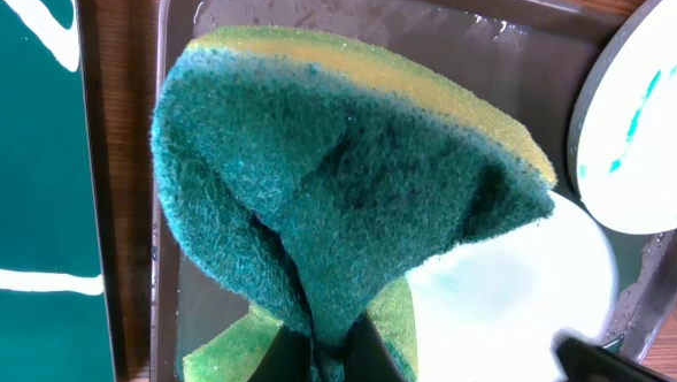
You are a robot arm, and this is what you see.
Q1. Which is the far one, the spot at column 68, row 310 or the spot at column 253, row 5?
[A] the spot at column 253, row 5
[B] the spot at column 68, row 310
A1. B

Q2. Which is the far one, the spot at column 609, row 142 or the spot at column 58, row 159?
[A] the spot at column 58, row 159
[B] the spot at column 609, row 142
A2. B

Q3. Which is the far one, the spot at column 518, row 116 or the spot at column 516, row 221?
[A] the spot at column 516, row 221
[B] the spot at column 518, row 116
A3. B

Q4. What's the camera depth reading for the spot at column 440, row 12?
[A] 20.2 centimeters
[B] 2.3 centimeters
[C] 4.7 centimeters
[D] 9.7 centimeters
A4. A

Q5. Please compute the straight-line distance between the spot at column 253, row 5 and the spot at column 68, row 310.
[A] 19.6 centimeters
[B] 34.9 centimeters
A5. A

Q6. How far is the spot at column 516, row 221 from the spot at column 609, row 142?
[A] 23.7 centimeters
[B] 88.4 centimeters
[C] 45.7 centimeters
[D] 12.2 centimeters
A6. A

